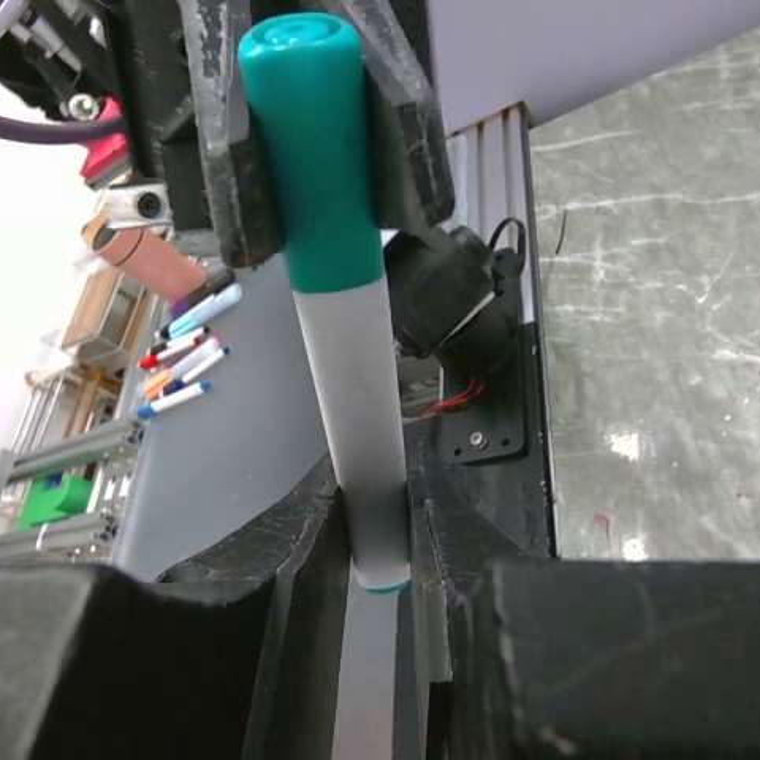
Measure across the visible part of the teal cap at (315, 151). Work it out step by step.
Real span ≈ 1.1 cm
Opposite edges: (270, 162), (367, 140)
Span in the image = √((367 - 270)² + (162 - 140)²) = 99 px
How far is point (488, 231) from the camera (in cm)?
59.0
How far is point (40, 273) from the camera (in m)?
2.250
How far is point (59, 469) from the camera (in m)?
0.800
